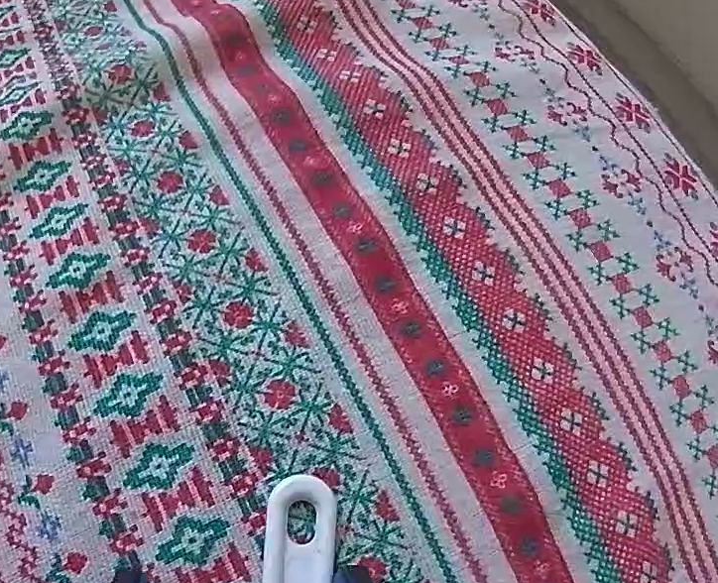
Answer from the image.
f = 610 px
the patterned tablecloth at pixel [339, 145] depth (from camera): 0.172 m
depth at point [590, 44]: 0.225 m
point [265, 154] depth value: 0.166 m
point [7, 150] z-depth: 0.150 m
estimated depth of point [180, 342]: 0.137 m
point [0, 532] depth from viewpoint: 0.109 m
